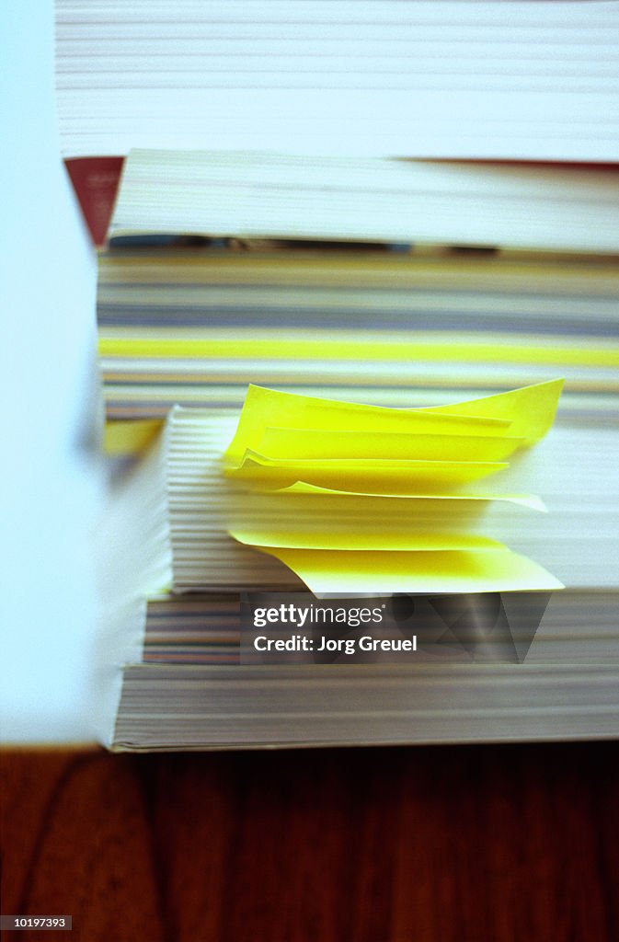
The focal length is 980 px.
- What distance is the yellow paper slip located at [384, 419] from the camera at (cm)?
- 23 centimetres
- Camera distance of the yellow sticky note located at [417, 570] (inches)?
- 9 inches
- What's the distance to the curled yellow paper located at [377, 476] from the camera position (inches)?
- 9 inches
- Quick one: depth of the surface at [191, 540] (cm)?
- 23 centimetres
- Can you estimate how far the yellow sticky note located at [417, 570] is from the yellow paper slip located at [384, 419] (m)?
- 0.04 metres
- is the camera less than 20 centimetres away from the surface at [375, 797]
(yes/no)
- no
